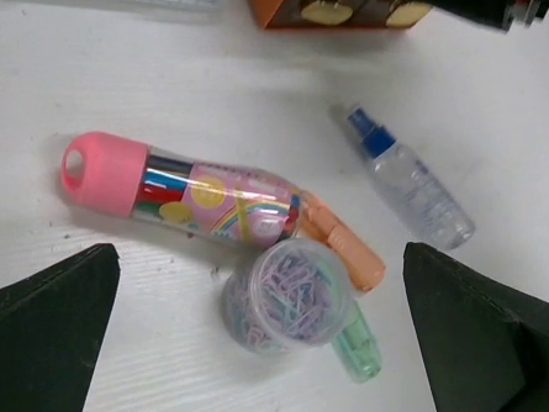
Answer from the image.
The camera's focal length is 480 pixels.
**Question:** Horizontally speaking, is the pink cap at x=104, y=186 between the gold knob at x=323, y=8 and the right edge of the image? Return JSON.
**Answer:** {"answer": "no"}

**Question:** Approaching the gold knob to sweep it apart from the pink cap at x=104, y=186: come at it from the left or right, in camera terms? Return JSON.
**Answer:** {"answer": "left"}

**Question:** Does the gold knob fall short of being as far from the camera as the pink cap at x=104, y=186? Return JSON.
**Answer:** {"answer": "no"}

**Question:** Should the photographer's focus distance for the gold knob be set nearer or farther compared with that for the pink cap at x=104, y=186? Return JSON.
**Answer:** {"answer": "farther"}

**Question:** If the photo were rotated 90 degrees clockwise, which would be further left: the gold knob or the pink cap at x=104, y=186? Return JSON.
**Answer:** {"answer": "the pink cap"}

